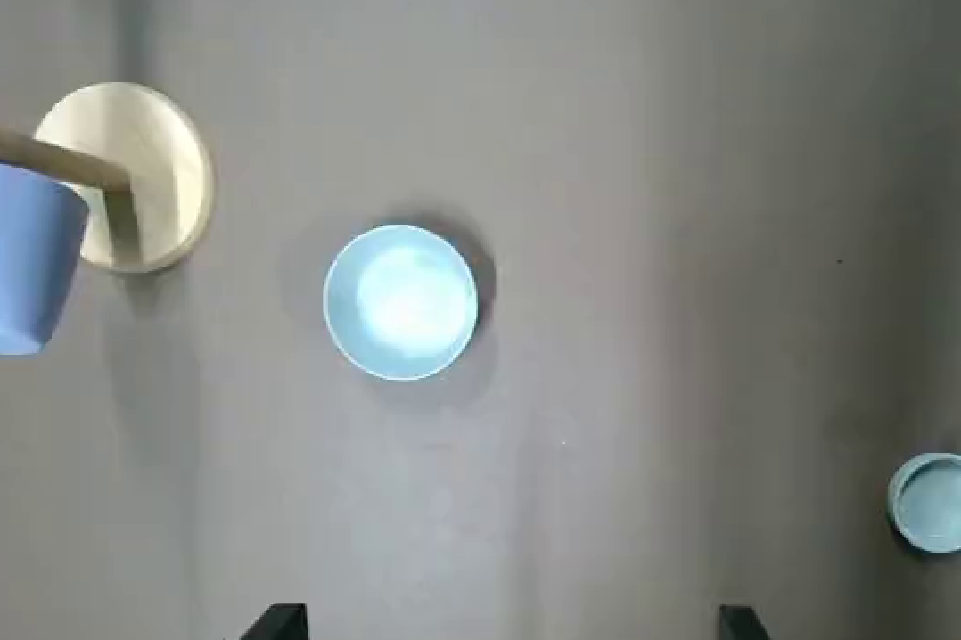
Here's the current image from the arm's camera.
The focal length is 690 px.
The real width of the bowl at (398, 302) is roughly twelve centimetres.
